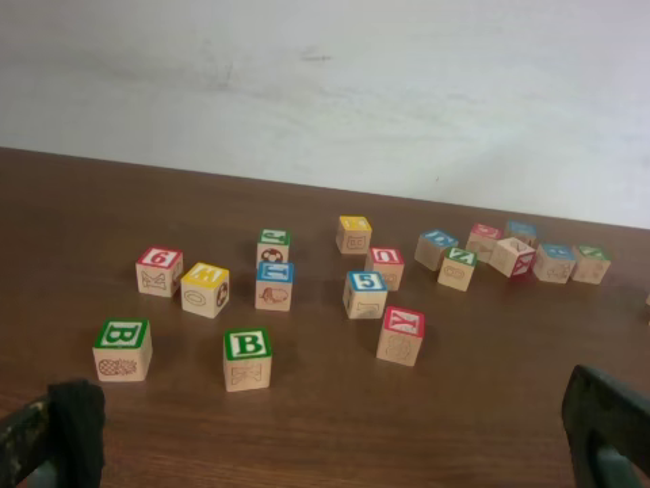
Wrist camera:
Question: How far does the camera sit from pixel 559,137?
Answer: 22.6 inches

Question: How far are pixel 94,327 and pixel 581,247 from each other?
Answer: 19.3 inches

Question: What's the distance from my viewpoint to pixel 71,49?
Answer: 21.5 inches

